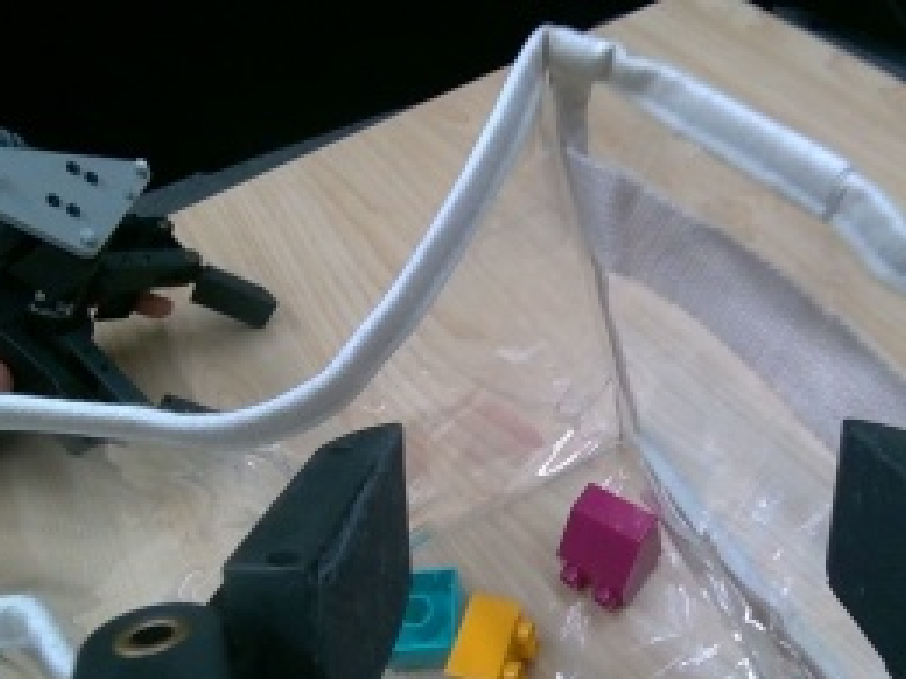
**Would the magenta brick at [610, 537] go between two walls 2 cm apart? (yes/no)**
no

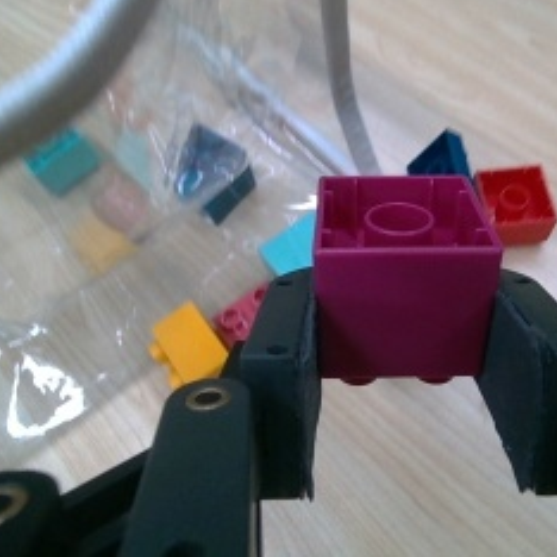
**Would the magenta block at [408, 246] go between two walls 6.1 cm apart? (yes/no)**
yes

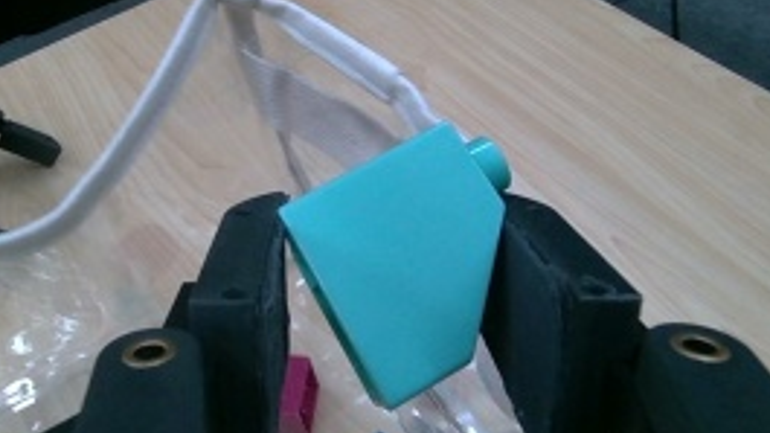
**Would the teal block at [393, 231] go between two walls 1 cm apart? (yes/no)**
no

